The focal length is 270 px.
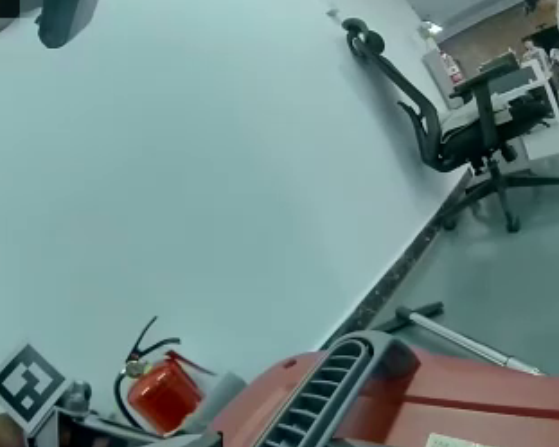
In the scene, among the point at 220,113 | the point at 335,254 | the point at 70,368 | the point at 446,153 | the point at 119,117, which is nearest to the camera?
the point at 70,368

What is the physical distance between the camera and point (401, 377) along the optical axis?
0.419 feet

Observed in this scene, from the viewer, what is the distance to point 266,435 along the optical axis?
0.291ft

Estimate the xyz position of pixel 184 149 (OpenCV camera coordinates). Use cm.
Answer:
(-24.8, -20.3, 72.2)

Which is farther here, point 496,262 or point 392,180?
point 392,180

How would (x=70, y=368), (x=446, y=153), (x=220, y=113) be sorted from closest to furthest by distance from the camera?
(x=70, y=368) → (x=220, y=113) → (x=446, y=153)

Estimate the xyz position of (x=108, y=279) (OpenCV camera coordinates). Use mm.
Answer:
(-377, 105, 533)

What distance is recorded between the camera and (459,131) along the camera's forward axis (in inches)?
41.83

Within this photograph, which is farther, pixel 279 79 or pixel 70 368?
pixel 279 79

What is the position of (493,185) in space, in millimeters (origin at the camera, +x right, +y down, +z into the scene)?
(1053, -247, 1203)

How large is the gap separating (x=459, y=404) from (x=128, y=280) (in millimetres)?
627

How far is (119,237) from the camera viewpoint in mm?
573

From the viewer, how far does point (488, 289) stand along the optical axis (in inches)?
29.54

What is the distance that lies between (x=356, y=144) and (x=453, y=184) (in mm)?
1014

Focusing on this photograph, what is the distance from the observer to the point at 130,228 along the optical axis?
59.2 cm

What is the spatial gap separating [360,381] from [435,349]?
0.703 meters

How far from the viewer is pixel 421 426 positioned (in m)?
0.096

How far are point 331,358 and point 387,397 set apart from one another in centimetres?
4.5

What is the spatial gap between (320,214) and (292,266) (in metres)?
0.224

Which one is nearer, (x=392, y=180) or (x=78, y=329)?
(x=78, y=329)

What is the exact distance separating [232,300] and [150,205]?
31.4cm

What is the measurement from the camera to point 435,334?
2.038 feet

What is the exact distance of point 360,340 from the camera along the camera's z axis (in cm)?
12.2
